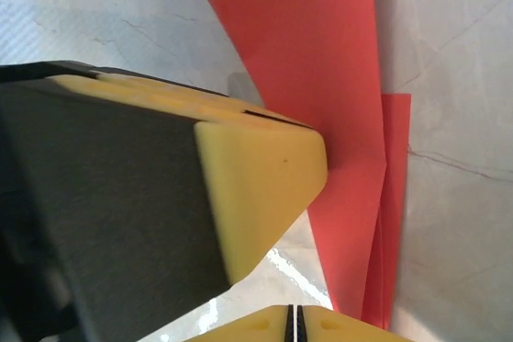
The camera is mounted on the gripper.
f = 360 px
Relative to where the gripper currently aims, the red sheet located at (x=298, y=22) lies 0.0 in to the right and 2.7 in up.
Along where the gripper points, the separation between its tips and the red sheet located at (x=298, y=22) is 1.6 in.
